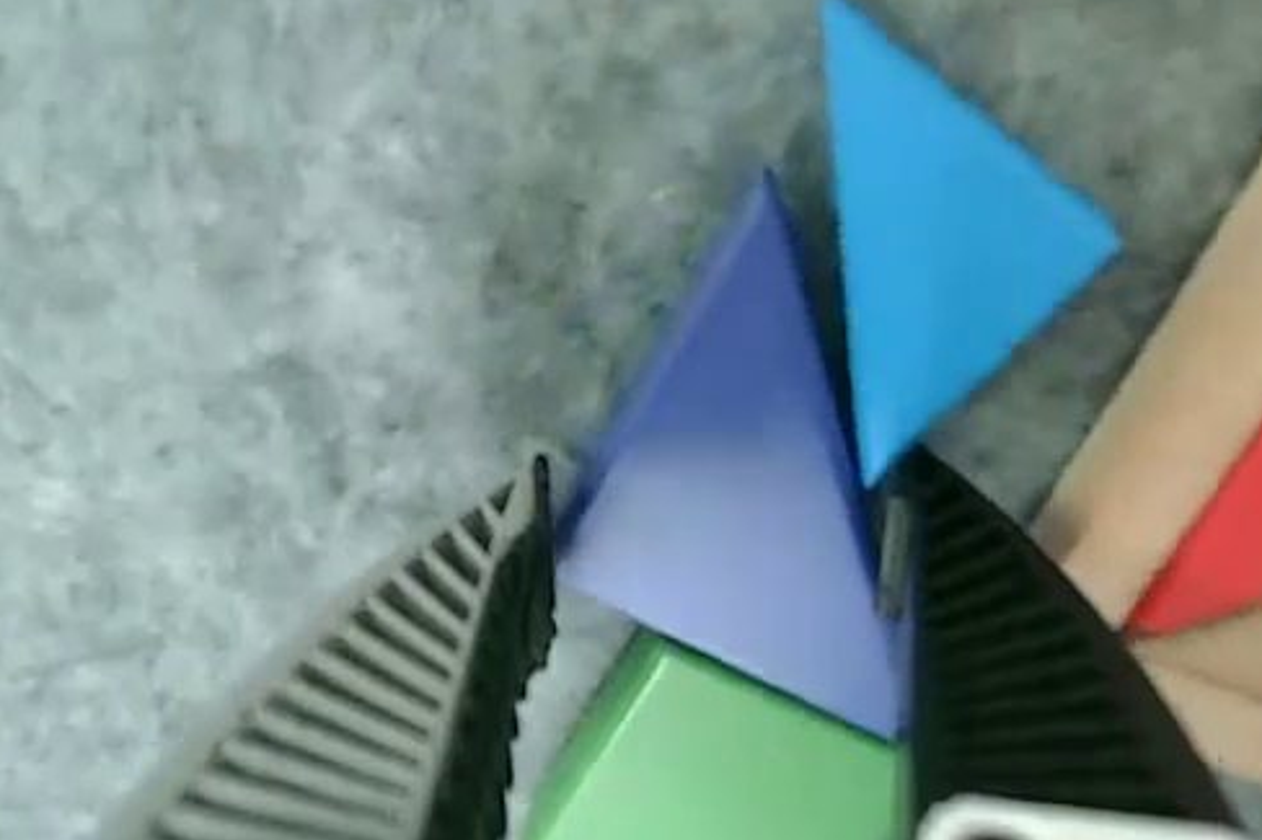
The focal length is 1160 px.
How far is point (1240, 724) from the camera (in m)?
0.127
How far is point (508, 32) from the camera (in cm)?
10.6
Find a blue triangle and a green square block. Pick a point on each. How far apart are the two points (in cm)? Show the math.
Blue triangle: pixel (965, 239), depth ≈ 10.5 cm
Green square block: pixel (712, 807), depth ≈ 12.8 cm
Offset across the image ≈ 6.4 cm
Depth offset = 12.8 - 10.5 = 2.3 cm
Distance = √(offset across the image² + depth offset²) = √(6.4² + 2.3²) = 6.8 cm
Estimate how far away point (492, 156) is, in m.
0.111
